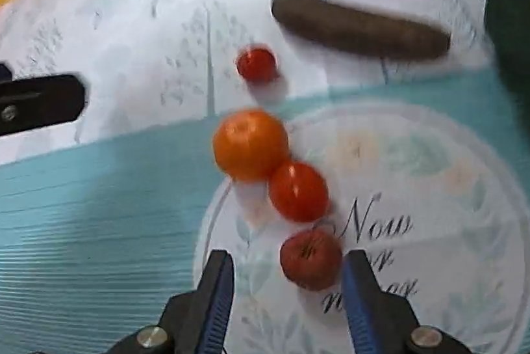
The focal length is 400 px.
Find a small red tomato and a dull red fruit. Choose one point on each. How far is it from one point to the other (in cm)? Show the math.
Small red tomato: pixel (255, 64), depth ≈ 26.5 cm
Dull red fruit: pixel (310, 258), depth ≈ 19.1 cm
Offset across the image ≈ 11.7 cm
Depth offset = 26.5 − 19.1 = 7.4 cm
Distance = √(offset across the image² + depth offset²) = √(11.7² + 7.4²) = 13.8 cm
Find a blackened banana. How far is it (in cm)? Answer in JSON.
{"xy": [360, 28], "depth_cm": 24.7}
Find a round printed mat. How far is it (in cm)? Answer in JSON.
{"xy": [479, 295], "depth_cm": 18.5}
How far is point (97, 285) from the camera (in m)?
0.237
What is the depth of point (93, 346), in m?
0.218
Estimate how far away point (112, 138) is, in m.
0.291
